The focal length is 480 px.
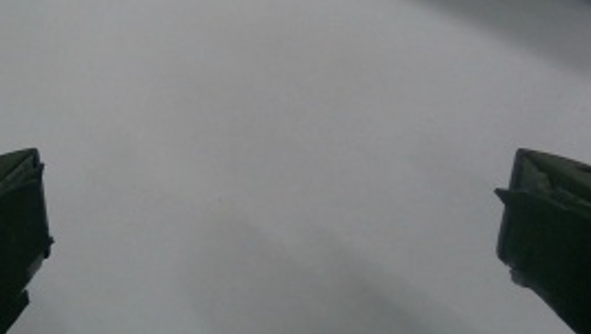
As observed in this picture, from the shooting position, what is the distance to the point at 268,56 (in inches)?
6.71

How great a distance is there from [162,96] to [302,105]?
0.05 meters

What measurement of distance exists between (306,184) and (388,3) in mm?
84

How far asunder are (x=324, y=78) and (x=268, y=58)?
0.02 metres

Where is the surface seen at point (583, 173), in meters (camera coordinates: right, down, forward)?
(0.046, 0.001, 0.085)

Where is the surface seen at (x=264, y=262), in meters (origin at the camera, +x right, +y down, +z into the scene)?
(-0.009, 0.026, 0.136)

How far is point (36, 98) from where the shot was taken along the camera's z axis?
0.508 feet

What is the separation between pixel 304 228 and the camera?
0.14m

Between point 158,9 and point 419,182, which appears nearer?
point 419,182

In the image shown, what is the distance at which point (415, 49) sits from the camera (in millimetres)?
177

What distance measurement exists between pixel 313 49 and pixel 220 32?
0.04m

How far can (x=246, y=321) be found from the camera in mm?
128

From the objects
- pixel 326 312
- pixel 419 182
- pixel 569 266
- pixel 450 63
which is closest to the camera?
pixel 569 266

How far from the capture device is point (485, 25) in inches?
7.24

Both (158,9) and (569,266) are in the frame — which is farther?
(158,9)

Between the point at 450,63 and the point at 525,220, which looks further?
the point at 450,63

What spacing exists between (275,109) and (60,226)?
7.7 centimetres

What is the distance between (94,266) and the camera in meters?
0.13

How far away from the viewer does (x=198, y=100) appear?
159 millimetres

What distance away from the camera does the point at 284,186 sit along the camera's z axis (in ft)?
0.48

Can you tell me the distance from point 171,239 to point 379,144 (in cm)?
7.1

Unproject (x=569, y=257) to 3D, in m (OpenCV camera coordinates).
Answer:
(0.042, 0.014, 0.081)

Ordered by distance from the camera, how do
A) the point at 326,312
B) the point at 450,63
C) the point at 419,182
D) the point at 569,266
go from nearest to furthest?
1. the point at 569,266
2. the point at 326,312
3. the point at 419,182
4. the point at 450,63
